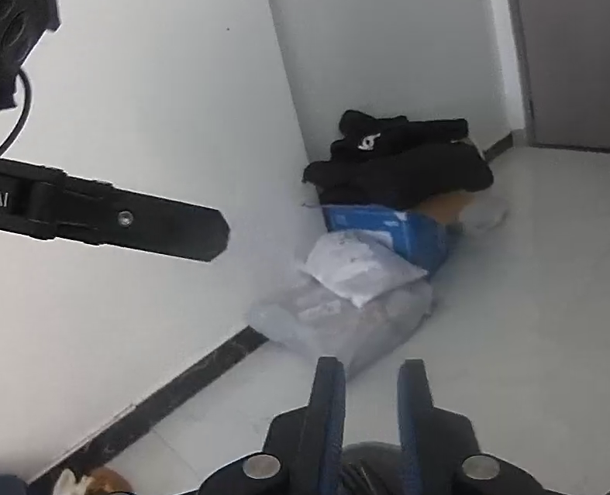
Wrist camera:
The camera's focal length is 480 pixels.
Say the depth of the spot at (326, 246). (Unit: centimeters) Depth: 134.3 centimeters.
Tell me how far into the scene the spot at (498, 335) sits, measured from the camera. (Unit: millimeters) Close to 1104 millimeters.
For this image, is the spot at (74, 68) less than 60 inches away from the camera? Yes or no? Yes.
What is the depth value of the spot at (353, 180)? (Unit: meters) Approximately 1.230 meters.
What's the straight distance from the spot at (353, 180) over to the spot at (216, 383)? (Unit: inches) The distance is about 25.6 inches.
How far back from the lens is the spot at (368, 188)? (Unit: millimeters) Roughly 1210 millimeters.
